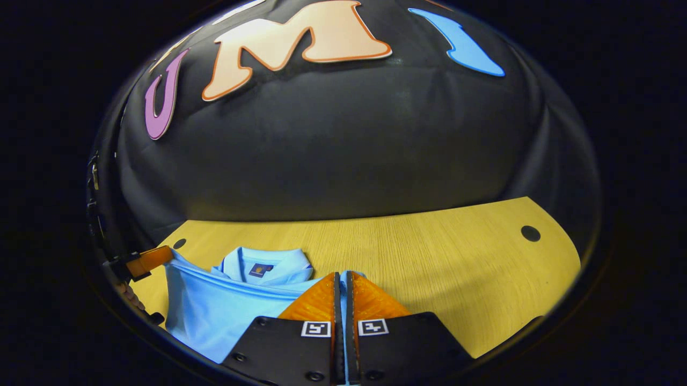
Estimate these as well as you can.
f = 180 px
### Give the depth of the spot at column 403, row 116 relative to the camera. I need it in centimeters. No need to be exact.
24 centimeters

### I'm trying to figure out if the spot at column 294, row 149 or the spot at column 374, row 200 is closer to the camera. Which?
The spot at column 294, row 149

### Find the distance between the spot at column 307, row 311 and the spot at column 374, row 200. I need it in centimeters. No need to be exact.
27 centimeters

### How far apart, point to point, are the spot at column 296, row 246 and the spot at column 235, row 84 in centimeters? No need to be exact.
37 centimeters

